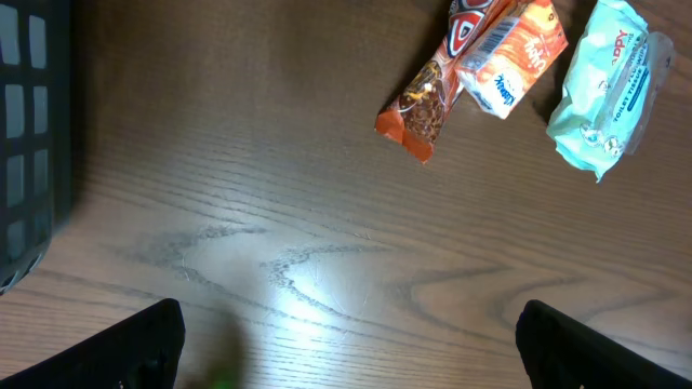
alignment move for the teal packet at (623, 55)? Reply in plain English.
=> Roughly 7.9 inches to the right and 2.1 inches up.
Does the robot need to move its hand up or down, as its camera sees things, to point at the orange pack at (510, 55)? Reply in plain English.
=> Should be up.
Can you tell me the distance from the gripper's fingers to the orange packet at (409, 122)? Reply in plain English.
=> I'd put it at 7.2 inches.
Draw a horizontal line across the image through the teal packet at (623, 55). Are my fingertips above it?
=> No.
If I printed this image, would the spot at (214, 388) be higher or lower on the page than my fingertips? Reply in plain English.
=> The spot at (214, 388) is lower in the image.
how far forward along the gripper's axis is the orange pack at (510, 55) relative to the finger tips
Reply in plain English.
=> Around 7.1 inches to go.
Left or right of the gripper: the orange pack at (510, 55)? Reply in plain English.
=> I'm going with right.
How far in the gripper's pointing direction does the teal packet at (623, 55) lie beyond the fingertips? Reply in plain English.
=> About 7.9 inches.
